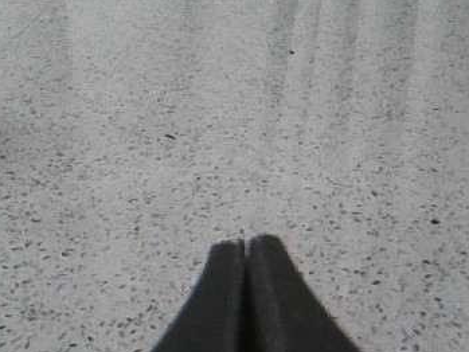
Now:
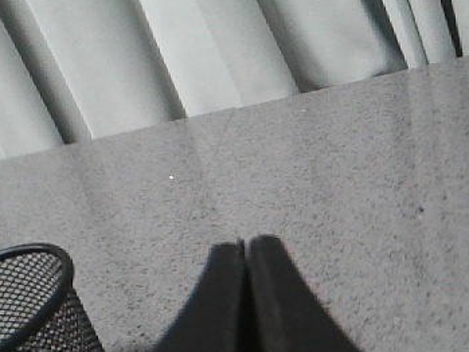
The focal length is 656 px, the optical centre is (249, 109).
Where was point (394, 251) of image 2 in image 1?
[253, 79]
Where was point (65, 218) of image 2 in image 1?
out of view
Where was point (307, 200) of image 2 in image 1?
[172, 27]
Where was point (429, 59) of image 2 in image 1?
out of view
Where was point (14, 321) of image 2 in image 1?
out of view
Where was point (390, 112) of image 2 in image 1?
out of view
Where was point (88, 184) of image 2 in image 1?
out of view
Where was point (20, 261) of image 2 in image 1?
out of view
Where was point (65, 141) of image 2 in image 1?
out of view
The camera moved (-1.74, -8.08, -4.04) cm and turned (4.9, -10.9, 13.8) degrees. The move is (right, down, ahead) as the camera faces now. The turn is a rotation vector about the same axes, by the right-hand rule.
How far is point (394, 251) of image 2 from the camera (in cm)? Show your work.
Same point in image 1: (253, 79)
Lens distortion: small
With the camera's turn undone = (253, 79) rotated by (-4.9, 10.9, -13.8) degrees = (378, 119)
Shift in y = 119 - 251 = -132 px
Pixels from centre = 119 - 109 = 10 px
Depth = (focal length * move down - pixels from centre * move ahead) / shift = (656 * (-8.08) - 10 * (-4.04)) / (-132) = (-5300.48 - (-40.4)) / (-132) = -5260.08 / (-132) = 39.8 cm
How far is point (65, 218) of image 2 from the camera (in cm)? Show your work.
Same point in image 1: out of view, so can't triangulate
Depth ~ 58.8 cm
